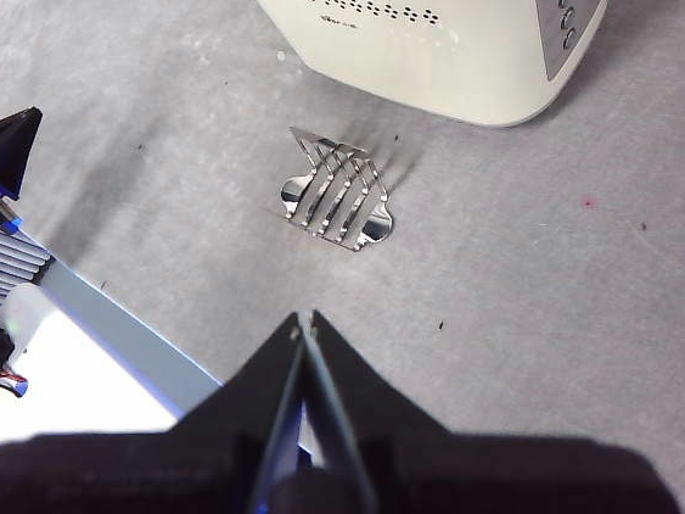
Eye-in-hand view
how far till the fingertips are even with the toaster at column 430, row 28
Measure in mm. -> 243
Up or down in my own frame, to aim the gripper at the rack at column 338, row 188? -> down
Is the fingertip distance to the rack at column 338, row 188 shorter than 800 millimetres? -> Yes
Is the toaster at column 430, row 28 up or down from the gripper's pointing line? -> up
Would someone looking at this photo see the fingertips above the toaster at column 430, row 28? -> No
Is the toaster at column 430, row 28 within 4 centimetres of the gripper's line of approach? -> No
